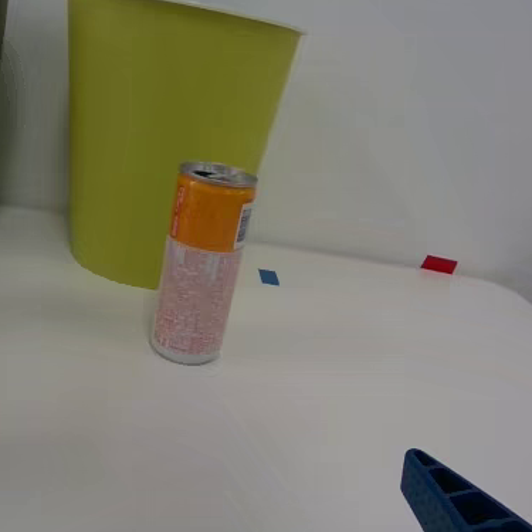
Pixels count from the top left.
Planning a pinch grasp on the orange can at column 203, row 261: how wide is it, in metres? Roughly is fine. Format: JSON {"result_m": 0.05}
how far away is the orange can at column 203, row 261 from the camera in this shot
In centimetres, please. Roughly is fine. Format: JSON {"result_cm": 36}
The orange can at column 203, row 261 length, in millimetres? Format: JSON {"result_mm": 139}
